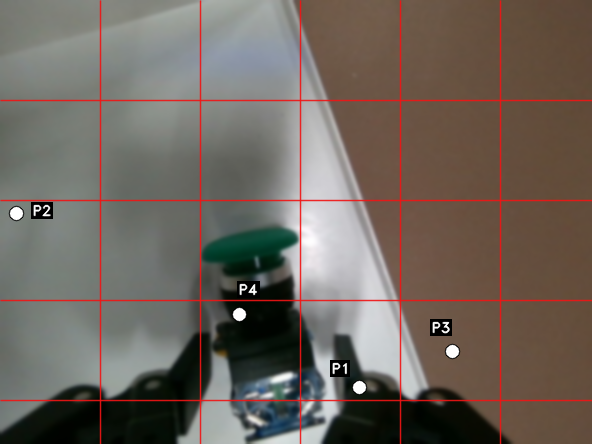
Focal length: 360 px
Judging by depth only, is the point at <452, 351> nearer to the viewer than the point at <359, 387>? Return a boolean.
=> False
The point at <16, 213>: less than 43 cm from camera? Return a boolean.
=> True
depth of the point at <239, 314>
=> Around 14.3 cm.
